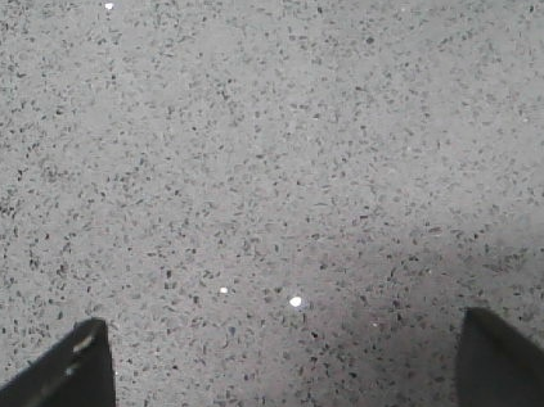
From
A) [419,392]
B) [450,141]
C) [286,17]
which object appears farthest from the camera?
[286,17]

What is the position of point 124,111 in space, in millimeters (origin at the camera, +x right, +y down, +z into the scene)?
(-63, -40, 272)

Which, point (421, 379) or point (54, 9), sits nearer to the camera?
point (421, 379)

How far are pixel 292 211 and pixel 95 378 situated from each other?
160 mm

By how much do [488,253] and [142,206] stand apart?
0.139m

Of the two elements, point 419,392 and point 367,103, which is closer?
point 419,392

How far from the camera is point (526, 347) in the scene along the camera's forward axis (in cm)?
9.8

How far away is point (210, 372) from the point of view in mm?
238

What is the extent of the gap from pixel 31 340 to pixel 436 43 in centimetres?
20.7

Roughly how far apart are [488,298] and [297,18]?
0.145 meters

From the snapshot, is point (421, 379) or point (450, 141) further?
point (450, 141)

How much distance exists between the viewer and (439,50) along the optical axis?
0.277 m

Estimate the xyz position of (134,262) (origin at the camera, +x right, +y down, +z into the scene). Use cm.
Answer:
(-5.4, 2.3, 25.1)

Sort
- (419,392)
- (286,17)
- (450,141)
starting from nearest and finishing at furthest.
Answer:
(419,392) → (450,141) → (286,17)

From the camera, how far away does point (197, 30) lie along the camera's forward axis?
0.283m

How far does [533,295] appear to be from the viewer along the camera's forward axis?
243mm

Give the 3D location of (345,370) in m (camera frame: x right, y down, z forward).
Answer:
(0.027, 0.062, 0.236)

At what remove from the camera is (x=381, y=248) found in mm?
250

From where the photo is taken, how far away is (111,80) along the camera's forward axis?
27.7 cm

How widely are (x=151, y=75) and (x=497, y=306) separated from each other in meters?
0.172

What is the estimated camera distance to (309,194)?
0.847 feet

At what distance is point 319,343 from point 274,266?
0.112 ft

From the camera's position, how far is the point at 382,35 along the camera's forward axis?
0.919 ft
